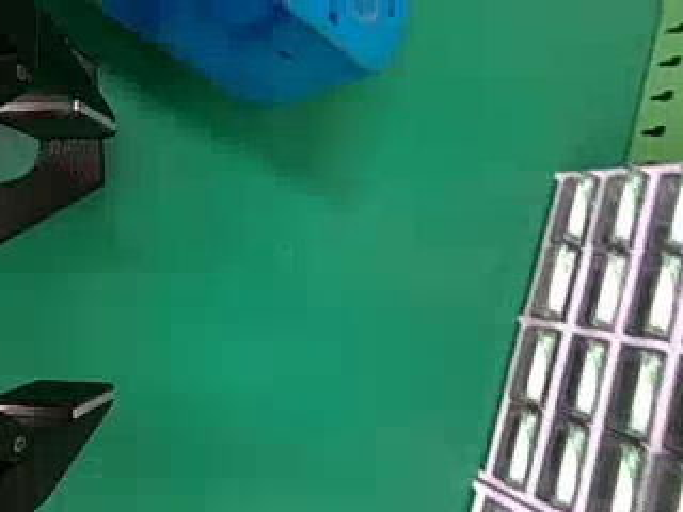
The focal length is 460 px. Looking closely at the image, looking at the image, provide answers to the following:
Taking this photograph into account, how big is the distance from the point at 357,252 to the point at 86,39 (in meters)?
0.213

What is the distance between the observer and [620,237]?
0.429m

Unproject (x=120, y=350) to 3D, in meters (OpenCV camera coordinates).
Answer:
(-0.122, 0.052, 0.247)

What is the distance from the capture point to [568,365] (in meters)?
0.432

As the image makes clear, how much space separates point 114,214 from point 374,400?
0.238 metres

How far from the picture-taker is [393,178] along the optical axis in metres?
0.362

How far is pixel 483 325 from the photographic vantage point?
44.7 cm

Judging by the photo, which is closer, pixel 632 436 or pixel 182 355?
pixel 182 355

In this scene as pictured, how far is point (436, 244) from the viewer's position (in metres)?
0.398

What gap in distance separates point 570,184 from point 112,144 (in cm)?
43.7

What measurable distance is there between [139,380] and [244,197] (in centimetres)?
12.4

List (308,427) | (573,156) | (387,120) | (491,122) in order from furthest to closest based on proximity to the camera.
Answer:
(573,156)
(491,122)
(387,120)
(308,427)

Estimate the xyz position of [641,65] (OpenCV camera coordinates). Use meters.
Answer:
(0.388, -0.248, 0.615)

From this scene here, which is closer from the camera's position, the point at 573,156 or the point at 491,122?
the point at 491,122

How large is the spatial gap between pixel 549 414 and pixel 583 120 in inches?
12.88

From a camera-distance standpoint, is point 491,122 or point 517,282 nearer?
point 491,122

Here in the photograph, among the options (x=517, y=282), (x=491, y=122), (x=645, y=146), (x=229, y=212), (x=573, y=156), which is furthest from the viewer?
(x=645, y=146)

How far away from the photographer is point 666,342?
0.383 m

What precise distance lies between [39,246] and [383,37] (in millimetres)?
191

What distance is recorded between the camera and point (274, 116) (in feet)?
0.966

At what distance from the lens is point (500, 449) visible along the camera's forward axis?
0.450m

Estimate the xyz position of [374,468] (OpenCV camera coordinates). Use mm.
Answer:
(27, 173, 373)

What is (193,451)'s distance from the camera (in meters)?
0.277
